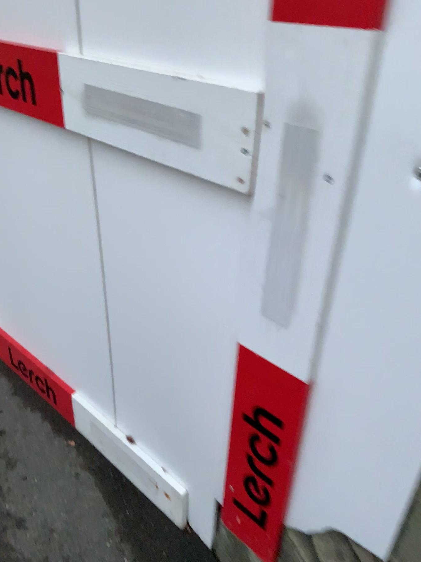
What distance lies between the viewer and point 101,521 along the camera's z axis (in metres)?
1.35

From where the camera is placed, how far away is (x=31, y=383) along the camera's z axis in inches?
69.9

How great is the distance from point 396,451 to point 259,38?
0.61 metres

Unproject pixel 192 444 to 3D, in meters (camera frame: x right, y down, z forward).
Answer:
(-0.04, 0.38, 1.16)

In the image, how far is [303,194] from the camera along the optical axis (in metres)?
0.66

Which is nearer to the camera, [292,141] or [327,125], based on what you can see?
[327,125]

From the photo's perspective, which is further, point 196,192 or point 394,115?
point 196,192

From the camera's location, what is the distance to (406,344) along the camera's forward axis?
662 mm

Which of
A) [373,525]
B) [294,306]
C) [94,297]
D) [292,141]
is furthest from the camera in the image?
[94,297]

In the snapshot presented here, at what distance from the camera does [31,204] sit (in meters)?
1.32

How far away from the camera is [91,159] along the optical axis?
1040mm

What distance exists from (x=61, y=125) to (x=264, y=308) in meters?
0.59

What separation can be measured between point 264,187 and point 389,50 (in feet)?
0.80

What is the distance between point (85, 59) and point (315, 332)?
634 mm

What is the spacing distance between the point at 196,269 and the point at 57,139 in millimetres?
474

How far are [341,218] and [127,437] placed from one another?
1.02 meters

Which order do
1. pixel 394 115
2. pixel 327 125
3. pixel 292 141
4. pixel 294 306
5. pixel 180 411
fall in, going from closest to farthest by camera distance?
pixel 394 115 < pixel 327 125 < pixel 292 141 < pixel 294 306 < pixel 180 411

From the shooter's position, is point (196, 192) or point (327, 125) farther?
point (196, 192)

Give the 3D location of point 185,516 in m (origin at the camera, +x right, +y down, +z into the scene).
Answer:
(-0.07, 0.63, 1.33)

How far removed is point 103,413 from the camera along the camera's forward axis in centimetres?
148

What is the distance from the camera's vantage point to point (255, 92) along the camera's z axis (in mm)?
669

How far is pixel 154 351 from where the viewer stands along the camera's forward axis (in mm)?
1132

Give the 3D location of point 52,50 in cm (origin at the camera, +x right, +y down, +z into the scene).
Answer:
(-31, -46, 98)
